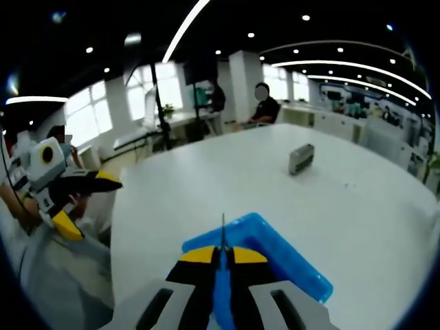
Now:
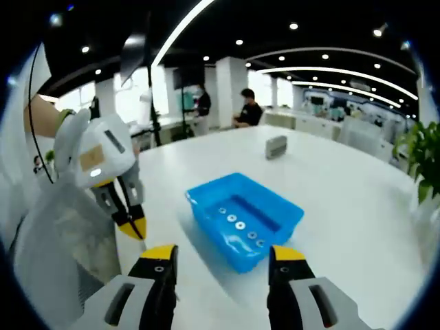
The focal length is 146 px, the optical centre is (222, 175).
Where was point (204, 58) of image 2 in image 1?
[216, 52]
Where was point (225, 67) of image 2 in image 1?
[238, 61]
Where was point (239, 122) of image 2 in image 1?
[256, 118]
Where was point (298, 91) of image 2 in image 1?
[314, 85]
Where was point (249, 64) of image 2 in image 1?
[263, 57]
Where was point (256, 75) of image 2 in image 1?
[271, 68]
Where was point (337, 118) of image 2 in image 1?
[355, 114]
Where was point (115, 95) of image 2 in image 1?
[126, 91]
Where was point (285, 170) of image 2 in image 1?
[313, 192]
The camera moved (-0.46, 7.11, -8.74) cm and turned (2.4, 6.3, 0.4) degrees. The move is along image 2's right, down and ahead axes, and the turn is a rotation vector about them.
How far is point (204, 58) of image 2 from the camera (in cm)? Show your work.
In image 1: (216, 52)
Lens distortion: too large to triangulate
Estimated depth ≈ 326.0 cm
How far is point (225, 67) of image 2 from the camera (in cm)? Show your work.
In image 1: (238, 61)
Lens distortion: too large to triangulate
Estimated depth ≈ 316.1 cm
